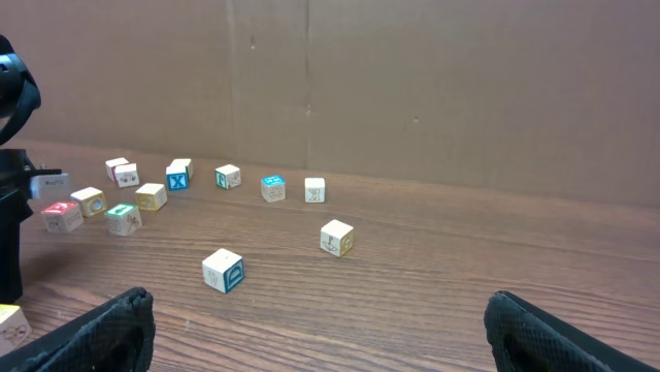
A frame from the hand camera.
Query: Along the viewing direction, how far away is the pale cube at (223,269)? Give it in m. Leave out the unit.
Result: 0.339
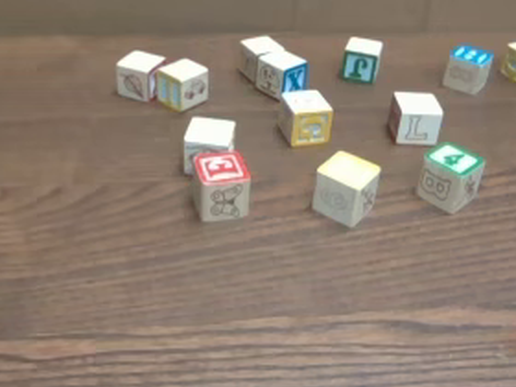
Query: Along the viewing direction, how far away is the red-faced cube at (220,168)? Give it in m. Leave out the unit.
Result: 0.367
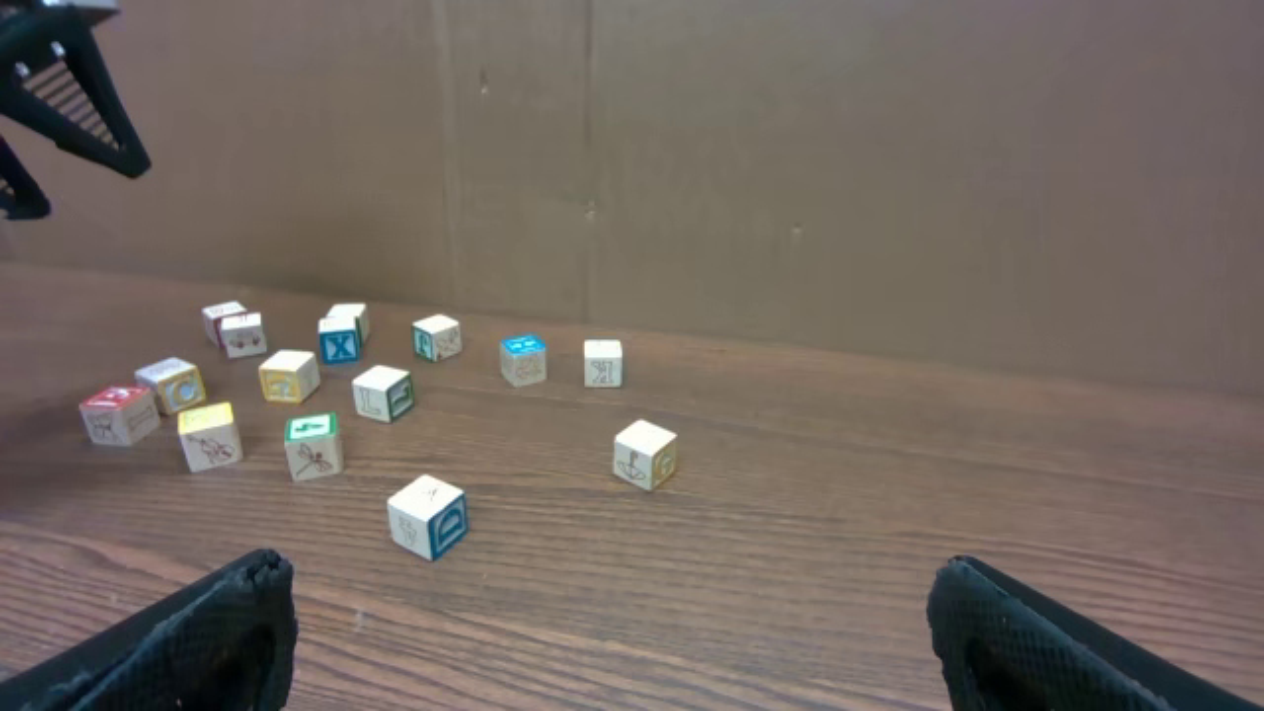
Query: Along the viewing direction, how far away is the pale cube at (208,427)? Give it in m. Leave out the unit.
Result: 0.407
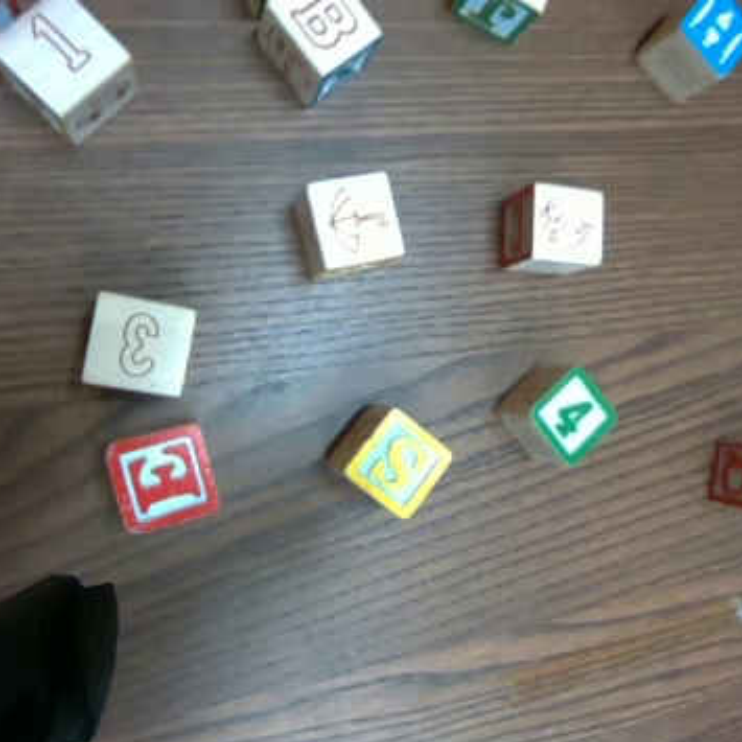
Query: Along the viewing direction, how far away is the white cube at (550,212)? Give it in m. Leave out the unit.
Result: 0.263
